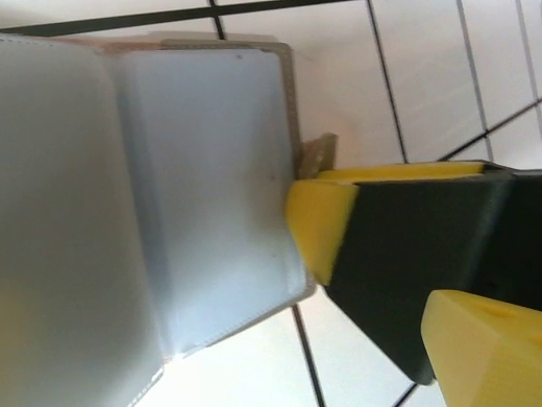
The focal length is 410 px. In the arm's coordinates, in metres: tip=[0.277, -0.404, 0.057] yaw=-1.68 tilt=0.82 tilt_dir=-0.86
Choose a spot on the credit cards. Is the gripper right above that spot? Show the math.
Credit cards: at (207, 188)
Spot straight below the gripper: (153, 285)
Error right in the picture ≈ 0.021 m
Error up in the picture ≈ 0.029 m
Picture right, in the arm's axes = (cos(yaw), sin(yaw)) = (cos(-1.68), sin(-1.68)) = (-0.109, -0.994)
Picture up, in the arm's axes = (-sin(yaw), cos(yaw)) = (0.994, -0.109)
Move = error right × picture right + error up × picture up = 0.021 × (-0.109, -0.994) + 0.029 × (0.994, -0.109) = (0.027, -0.024) m
Goal = tip + move = (0.277, -0.404) + (0.027, -0.024) = (0.304, -0.428) m
Length of the move = √(0.027² + (-0.024)²) = 0.036 m
Lined up (within 0.02 m)? 0.036 ≥ 0.02, so no
